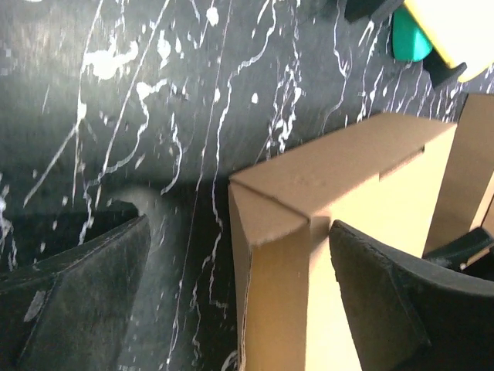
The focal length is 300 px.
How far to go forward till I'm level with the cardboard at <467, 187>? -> 0.193 metres
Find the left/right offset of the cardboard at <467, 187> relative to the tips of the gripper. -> Right by 0.320 metres
